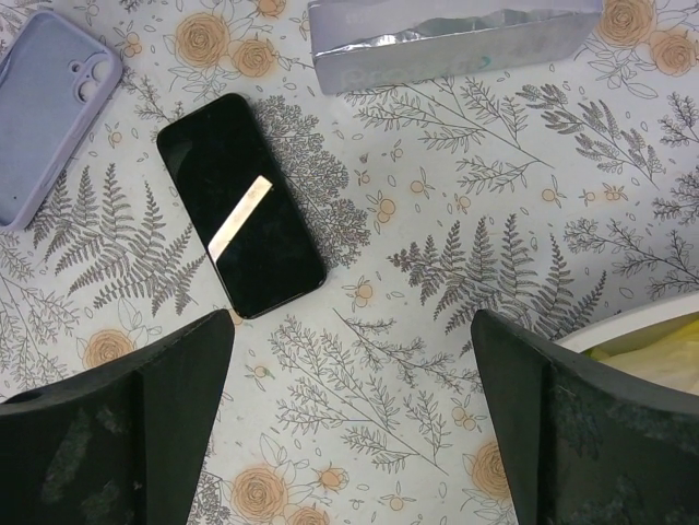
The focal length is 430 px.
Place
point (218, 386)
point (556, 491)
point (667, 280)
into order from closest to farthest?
point (556, 491)
point (218, 386)
point (667, 280)

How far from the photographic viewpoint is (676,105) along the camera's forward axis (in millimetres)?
281

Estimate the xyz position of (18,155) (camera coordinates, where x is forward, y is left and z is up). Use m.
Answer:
(0.314, 0.249, 0.082)

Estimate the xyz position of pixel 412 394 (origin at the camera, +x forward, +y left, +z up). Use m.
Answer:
(0.295, -0.040, -0.088)

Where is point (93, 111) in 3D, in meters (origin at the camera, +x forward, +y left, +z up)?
(0.303, 0.187, 0.112)

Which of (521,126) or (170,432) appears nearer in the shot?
(170,432)

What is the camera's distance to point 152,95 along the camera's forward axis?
306 mm

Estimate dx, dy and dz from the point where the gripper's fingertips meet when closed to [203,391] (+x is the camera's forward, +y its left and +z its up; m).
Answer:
(-0.026, 0.042, -0.017)

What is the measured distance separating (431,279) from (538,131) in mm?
123

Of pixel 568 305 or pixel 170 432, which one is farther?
pixel 568 305

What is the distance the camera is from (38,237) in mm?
314

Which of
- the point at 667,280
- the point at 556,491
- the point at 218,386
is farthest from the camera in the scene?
the point at 667,280

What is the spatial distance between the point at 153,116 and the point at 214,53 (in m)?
0.063

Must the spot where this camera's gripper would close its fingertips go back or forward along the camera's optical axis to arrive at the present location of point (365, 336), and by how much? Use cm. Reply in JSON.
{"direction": "forward", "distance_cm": 14.8}

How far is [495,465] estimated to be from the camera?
29.2 cm

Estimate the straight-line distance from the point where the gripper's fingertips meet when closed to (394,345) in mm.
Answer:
153

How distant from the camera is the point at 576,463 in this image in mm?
81

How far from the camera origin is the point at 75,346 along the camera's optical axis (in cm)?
31.3

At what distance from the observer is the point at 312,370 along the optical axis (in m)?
0.300

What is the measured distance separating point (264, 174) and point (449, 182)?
0.414 feet

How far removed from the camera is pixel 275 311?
301mm

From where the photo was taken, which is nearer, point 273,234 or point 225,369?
point 225,369

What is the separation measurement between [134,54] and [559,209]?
32.0cm

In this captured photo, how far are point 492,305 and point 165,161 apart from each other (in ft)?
0.807

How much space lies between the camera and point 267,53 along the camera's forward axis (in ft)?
0.984

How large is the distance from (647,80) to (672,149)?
0.160ft

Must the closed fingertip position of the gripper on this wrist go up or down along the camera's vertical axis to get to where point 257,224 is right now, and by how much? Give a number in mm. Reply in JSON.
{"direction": "up", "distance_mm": 48}
